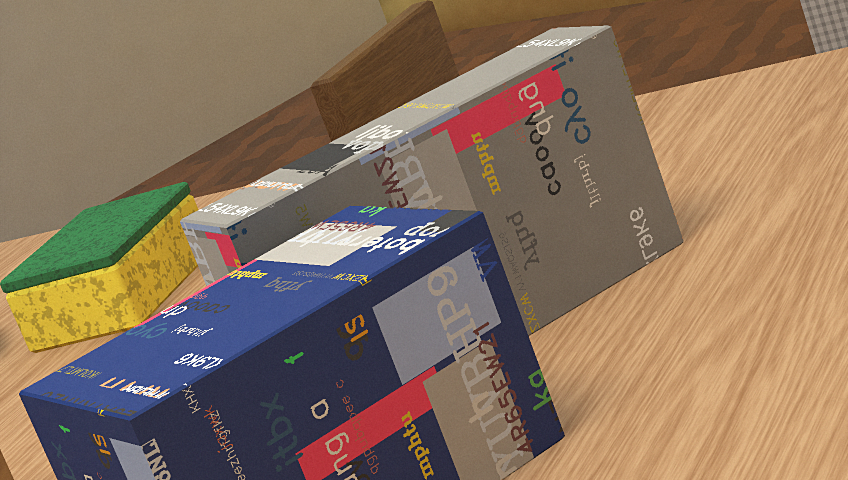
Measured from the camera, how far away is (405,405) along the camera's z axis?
22.87 inches

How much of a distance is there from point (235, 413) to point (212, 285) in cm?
8.1

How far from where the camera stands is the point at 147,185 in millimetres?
4611

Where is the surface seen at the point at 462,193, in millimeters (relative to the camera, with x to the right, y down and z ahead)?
(13, -16, 691)

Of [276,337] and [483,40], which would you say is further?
[483,40]

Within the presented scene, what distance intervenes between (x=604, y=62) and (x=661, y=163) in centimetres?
13.7

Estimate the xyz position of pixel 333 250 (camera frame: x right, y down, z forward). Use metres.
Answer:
(-0.027, 0.003, 0.610)

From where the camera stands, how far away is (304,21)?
500.3 centimetres

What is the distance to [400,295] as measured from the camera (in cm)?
57.8

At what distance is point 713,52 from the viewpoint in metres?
3.928

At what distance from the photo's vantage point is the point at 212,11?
4812mm

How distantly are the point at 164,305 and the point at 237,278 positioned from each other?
0.989ft

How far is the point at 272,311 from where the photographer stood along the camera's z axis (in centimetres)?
57.3

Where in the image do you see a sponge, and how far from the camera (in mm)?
(103, 270), 886 mm

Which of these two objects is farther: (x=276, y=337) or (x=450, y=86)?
(x=450, y=86)

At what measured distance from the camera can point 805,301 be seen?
0.650 metres

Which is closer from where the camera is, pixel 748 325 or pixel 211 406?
pixel 211 406

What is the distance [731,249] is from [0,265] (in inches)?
20.27
